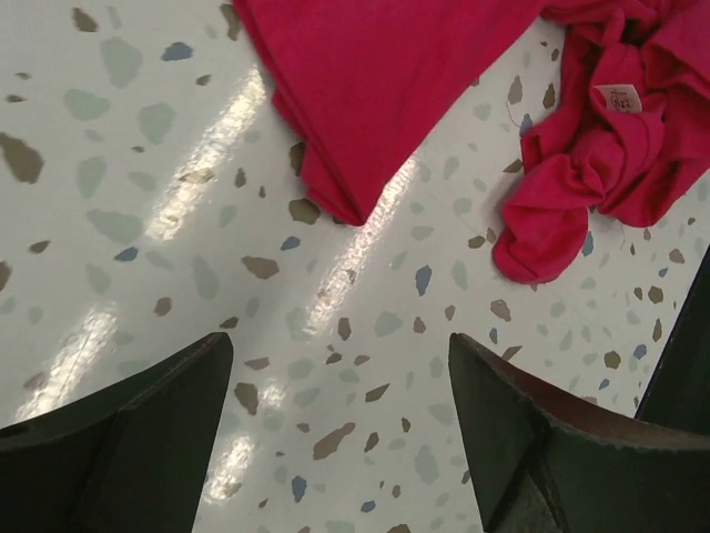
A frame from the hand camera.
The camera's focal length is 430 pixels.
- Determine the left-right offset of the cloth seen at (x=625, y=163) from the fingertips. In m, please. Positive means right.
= +0.181
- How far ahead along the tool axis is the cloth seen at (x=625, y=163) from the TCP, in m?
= 0.156
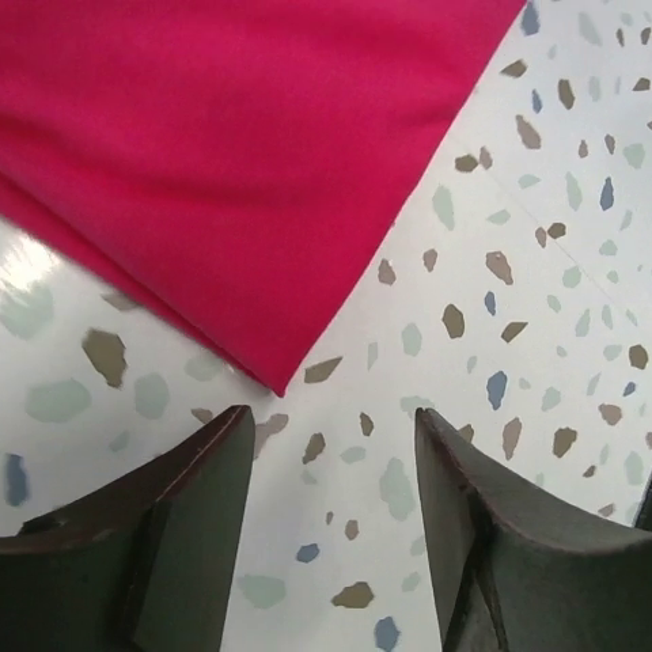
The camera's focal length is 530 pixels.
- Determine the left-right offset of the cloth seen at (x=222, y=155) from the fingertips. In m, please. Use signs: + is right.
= -0.040
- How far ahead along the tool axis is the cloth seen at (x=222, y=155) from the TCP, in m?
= 0.087
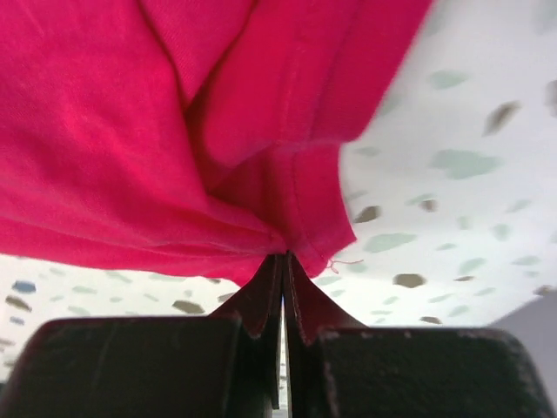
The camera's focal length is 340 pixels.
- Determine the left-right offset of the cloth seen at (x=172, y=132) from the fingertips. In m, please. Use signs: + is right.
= -0.035
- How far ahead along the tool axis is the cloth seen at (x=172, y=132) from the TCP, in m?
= 0.008
